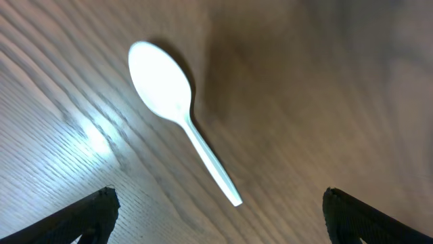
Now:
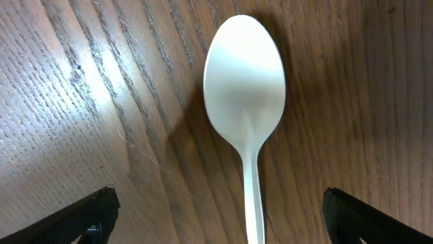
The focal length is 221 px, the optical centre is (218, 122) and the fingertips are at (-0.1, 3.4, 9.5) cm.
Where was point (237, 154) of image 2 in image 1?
[179, 125]
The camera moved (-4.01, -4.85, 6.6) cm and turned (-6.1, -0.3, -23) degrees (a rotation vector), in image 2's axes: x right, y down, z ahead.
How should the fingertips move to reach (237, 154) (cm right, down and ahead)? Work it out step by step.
Same point in image 1: (179, 125)
Lens distortion: small
Without the rotation = (179, 125) rotated by (6.1, 0.3, 23) degrees = (186, 87)
Disparity in y = 87 − 154 = -67 px
Pixels from centre = 87 − 122 = -35 px
Depth = (focal length × move down − pixels from centre × move ahead) ÷ disparity = (221 × (-4.85) − (-35) × 6.6) ÷ (-67) = (-1071.85 − (-231)) ÷ (-67) = -840.85 ÷ (-67) = 12.6 cm
Right of the camera = (x − centre x) × depth ÷ focal length = (237 − 218) × 12.6 ÷ 221 = 1.1 cm
Down from the camera = (y − centre y) × depth ÷ focal length = (154 − 122) × 12.6 ÷ 221 = 1.8 cm
From the fingertips = (right, down, depth) − fingertips = (1.1, 1.8, 12.6) − (-0.1, 3.4, 9.5) = (1.2, -1.6, 3.1) cm
Between the fingers? no
